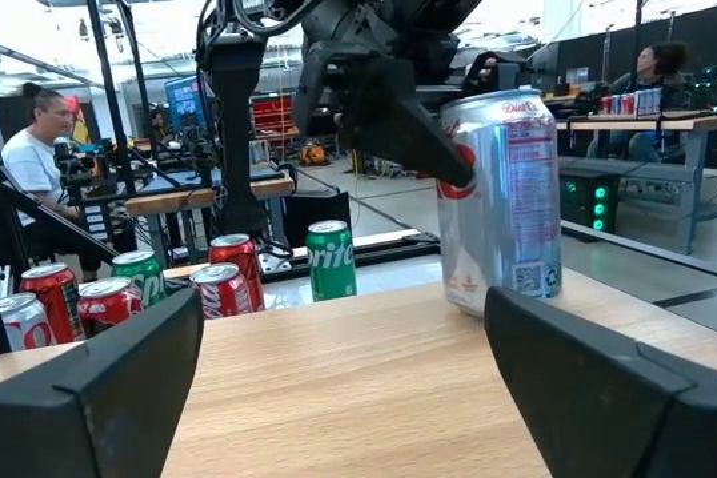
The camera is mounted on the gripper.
The left-right offset of the silver Diet Coke can at (499, 200) with respect to the end effector is 9.0 cm right.
The gripper's remaining advance to be level with the silver Diet Coke can at (499, 200) is 12.4 cm.
